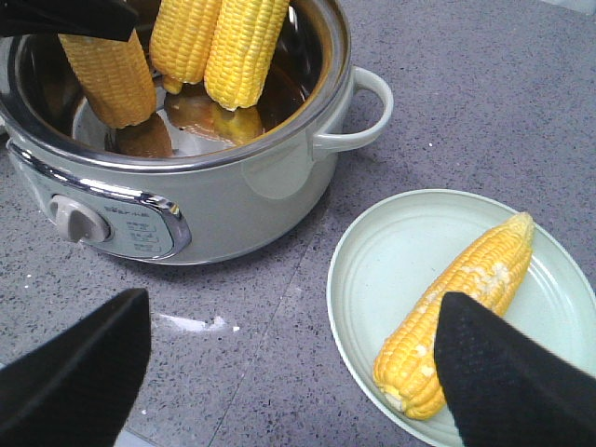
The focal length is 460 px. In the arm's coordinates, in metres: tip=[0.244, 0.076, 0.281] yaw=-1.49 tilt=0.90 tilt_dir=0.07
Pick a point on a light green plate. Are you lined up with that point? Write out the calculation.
Light green plate: pixel (402, 241)
Where the gripper would land, going straight down: (285, 419)
Error right in the picture ≈ 0.094 m
Error up in the picture ≈ 0.133 m
Picture right, in the arm's axes = (cos(yaw), sin(yaw)) = (cos(-1.49), sin(-1.49)) = (0.081, -0.997)
Picture up, in the arm's axes = (-sin(yaw), cos(yaw)) = (0.997, 0.081)
Move = error right × picture right + error up × picture up = 0.094 × (0.081, -0.997) + 0.133 × (0.997, 0.081) = (0.140, -0.083) m
Target = tip + move = (0.244, 0.076) + (0.140, -0.083) = (0.384, -0.007) m
Distance to move = √(0.140² + (-0.083)²) = 0.163 m
Lined up (within 0.02 m)? 0.163 ≥ 0.02, so no
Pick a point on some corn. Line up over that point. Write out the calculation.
Corn: pixel (110, 69)
Where the gripper would land, going straight down: (285, 419)
Error right in the picture ≈ -0.127 m
Error up in the picture ≈ 0.208 m
Picture right, in the arm's axes = (cos(yaw), sin(yaw)) = (cos(-1.49), sin(-1.49)) = (0.081, -0.997)
Picture up, in the arm's axes = (-sin(yaw), cos(yaw)) = (0.997, 0.081)
Move = error right × picture right + error up × picture up = -0.127 × (0.081, -0.997) + 0.208 × (0.997, 0.081) = (0.197, 0.143) m
Target = tip + move = (0.244, 0.076) + (0.197, 0.143) = (0.441, 0.219) m
Distance to move = √(0.197² + 0.143²) = 0.243 m
Lined up before moving (within 0.02 m)? 0.243 ≥ 0.02, so no
